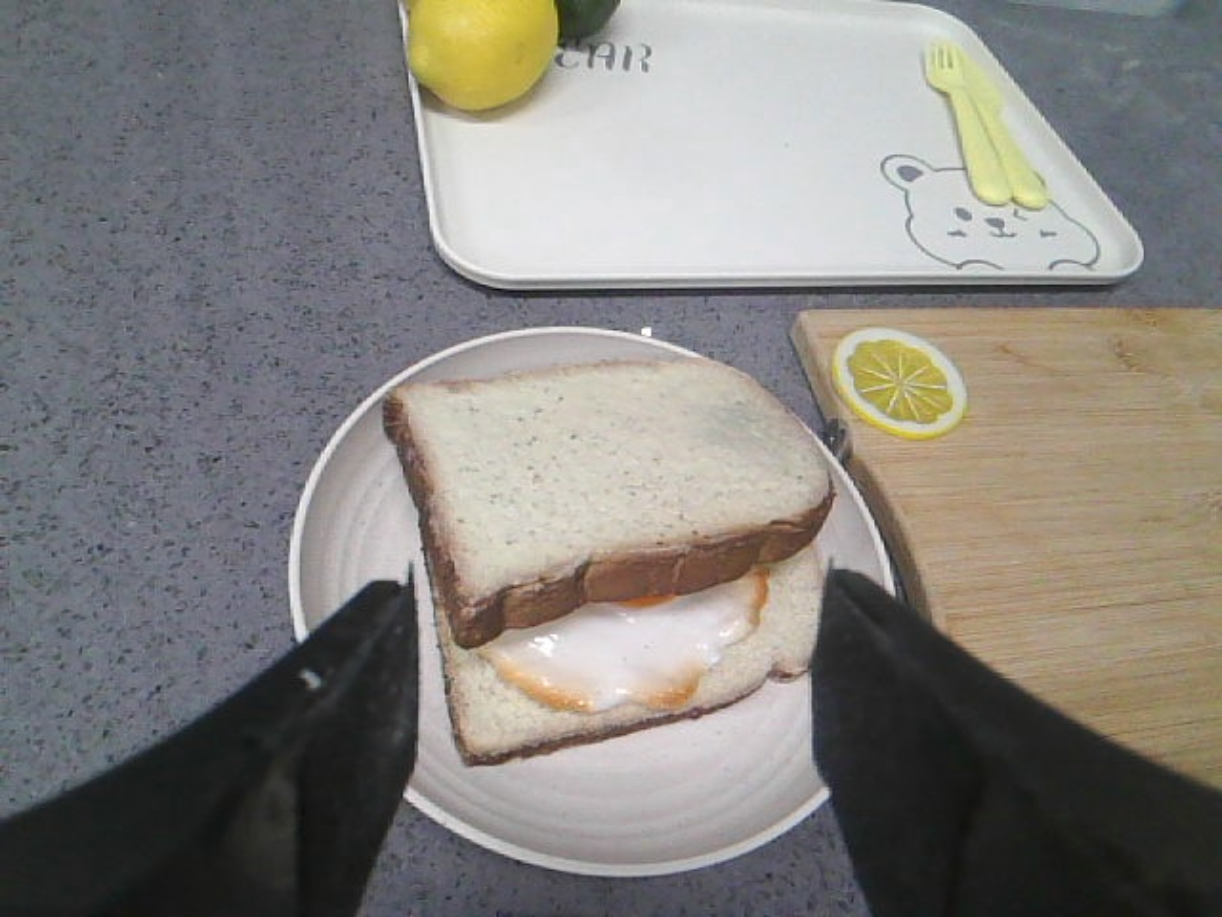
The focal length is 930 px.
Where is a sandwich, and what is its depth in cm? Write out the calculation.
Location: (621, 514)
Opposite edges: (430, 578), (830, 488)
Span in pixels = √((830 - 430)² + (578 - 488)²) = 410 px
Physical span ≈ 13.3 cm
Distance = focal length · physical span / span in pixels = 930 · 13.3 / 410 = 30.2 cm
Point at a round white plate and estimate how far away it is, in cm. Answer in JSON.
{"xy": [690, 793], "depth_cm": 28.6}
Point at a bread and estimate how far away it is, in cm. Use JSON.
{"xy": [587, 482], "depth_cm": 29.9}
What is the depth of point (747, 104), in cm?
54.3
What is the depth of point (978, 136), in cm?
55.5
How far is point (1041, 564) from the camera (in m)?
0.35
